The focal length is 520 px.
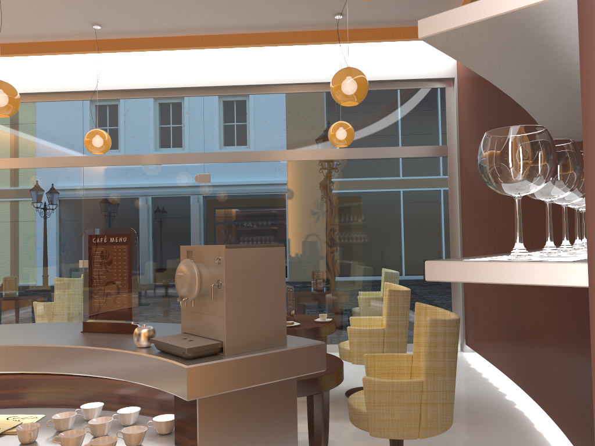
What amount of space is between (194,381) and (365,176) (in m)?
5.47

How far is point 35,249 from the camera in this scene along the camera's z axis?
690 cm

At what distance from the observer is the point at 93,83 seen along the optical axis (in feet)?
22.4

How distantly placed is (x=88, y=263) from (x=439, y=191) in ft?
17.5

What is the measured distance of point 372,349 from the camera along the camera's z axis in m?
4.48

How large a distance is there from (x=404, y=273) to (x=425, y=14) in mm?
3128

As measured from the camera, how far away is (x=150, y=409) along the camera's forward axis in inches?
73.7

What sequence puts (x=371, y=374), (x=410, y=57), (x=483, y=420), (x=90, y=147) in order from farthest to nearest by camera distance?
1. (x=410, y=57)
2. (x=90, y=147)
3. (x=483, y=420)
4. (x=371, y=374)

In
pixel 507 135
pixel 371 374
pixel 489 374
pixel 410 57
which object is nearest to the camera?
pixel 507 135

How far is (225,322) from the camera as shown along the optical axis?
1578 mm

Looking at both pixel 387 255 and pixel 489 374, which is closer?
pixel 489 374

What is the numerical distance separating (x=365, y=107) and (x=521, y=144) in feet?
20.0

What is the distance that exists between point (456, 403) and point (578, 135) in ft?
10.8

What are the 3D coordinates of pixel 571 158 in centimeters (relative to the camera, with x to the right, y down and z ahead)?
(50, -12, 95)

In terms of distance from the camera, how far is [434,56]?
261 inches

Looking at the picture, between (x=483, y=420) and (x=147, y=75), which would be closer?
(x=483, y=420)

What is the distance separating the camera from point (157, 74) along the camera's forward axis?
680cm

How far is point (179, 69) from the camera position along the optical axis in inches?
267

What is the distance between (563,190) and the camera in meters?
0.96

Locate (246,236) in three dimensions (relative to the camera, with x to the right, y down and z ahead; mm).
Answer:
(-667, 179, 6758)

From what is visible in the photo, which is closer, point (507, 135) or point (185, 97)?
point (507, 135)

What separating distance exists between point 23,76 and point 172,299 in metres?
3.59

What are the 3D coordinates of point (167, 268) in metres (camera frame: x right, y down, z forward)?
(-1.72, 0.59, 6.80)
